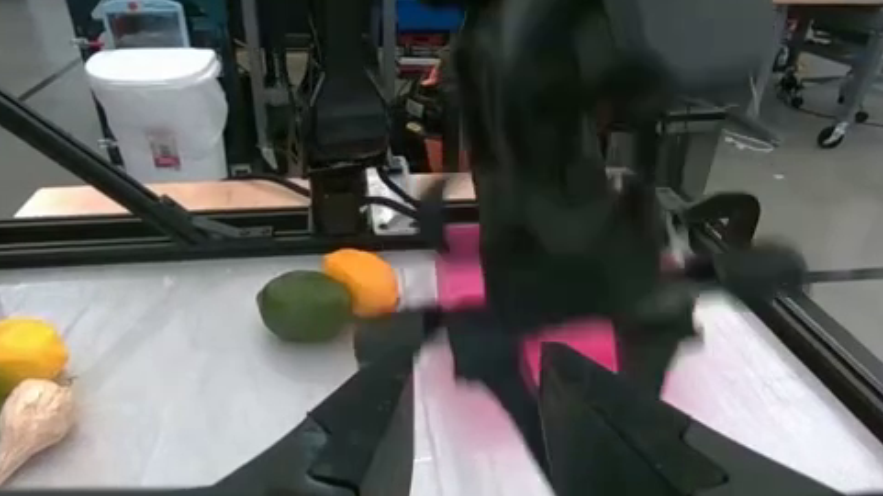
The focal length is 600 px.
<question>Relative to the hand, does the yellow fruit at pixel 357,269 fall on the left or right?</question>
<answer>left</answer>
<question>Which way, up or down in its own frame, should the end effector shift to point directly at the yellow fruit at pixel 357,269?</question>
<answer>down</answer>
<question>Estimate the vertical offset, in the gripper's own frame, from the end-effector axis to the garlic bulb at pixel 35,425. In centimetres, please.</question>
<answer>down by 16.3</answer>
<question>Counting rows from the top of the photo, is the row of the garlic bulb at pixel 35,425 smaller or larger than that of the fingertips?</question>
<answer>larger</answer>
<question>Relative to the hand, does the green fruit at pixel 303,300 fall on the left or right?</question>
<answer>left</answer>
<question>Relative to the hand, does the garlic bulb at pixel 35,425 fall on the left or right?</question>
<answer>left</answer>
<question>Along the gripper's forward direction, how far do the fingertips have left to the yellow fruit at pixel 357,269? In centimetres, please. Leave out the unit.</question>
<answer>35.4</answer>
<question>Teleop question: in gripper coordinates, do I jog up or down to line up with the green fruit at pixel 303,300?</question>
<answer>down</answer>
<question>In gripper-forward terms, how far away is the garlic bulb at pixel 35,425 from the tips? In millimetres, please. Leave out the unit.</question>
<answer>206</answer>
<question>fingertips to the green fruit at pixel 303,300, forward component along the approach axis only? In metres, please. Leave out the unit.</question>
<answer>0.324</answer>
